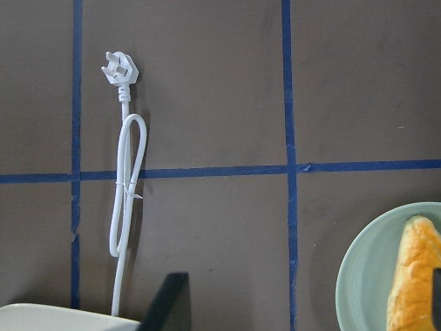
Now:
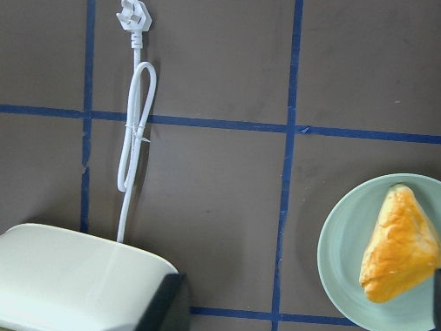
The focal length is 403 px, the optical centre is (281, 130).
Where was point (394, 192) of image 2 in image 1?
[411, 225]
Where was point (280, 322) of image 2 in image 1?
out of view
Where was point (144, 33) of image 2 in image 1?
[131, 86]
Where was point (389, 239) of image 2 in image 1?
[413, 279]
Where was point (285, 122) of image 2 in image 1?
[285, 162]
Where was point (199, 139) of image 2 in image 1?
[195, 190]
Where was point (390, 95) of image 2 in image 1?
[392, 121]
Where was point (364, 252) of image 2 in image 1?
[388, 297]
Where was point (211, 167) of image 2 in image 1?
[210, 219]
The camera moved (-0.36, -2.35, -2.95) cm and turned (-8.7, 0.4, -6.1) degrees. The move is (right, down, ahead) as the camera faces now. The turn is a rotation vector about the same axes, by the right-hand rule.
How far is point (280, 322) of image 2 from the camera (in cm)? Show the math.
In image 1: out of view, so can't triangulate
Depth ≈ 50.9 cm
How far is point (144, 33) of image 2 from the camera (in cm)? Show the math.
In image 1: (131, 86)
Lens distortion: small
Without the rotation = (131, 86) rotated by (8.7, -0.4, 6.1) degrees = (132, 6)
Parallax in y = 6 - 33 = -27 px
Pixels from centre = 6 - 130 = -124 px
Depth = (focal length * move down - pixels from centre * move ahead) / parallax = (403 * (-2.35) - (-124) * (-2.95)) / (-27) = (-947.05 - 365.8) / (-27) = -1312.85 / (-27) = 48.6 cm
